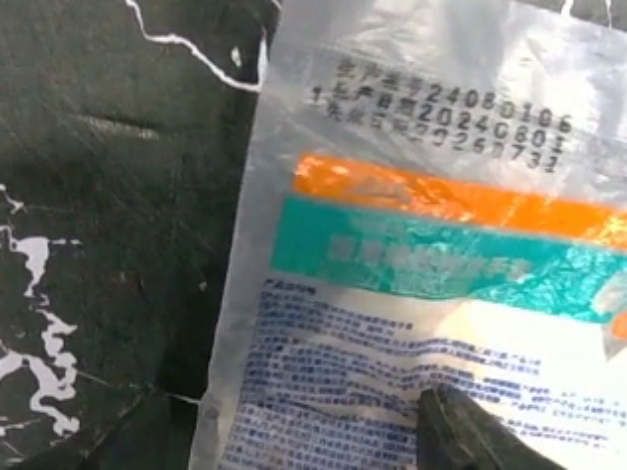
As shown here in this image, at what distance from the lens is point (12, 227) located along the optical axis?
13.9 cm

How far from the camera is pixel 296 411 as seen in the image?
0.456 ft

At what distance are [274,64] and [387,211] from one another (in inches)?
1.21

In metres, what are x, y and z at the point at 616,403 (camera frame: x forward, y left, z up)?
(0.146, -0.058, -0.032)

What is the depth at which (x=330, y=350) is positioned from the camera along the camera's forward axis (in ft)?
0.450

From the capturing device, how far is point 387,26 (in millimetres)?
130

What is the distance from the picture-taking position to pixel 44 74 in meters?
0.133

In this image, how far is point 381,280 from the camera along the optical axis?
13.5 centimetres

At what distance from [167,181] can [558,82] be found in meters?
0.069

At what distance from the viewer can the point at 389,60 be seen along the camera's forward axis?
0.130m

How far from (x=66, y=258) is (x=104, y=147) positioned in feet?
0.071

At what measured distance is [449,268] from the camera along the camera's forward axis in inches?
5.31

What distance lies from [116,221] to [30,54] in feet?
0.100

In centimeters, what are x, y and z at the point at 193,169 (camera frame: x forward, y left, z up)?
(13.8, 2.1, 1.1)

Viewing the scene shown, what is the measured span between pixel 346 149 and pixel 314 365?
3.8 centimetres

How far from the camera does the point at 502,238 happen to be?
135 mm

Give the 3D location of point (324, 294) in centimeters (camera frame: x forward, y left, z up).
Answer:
(13.6, -0.2, -1.0)
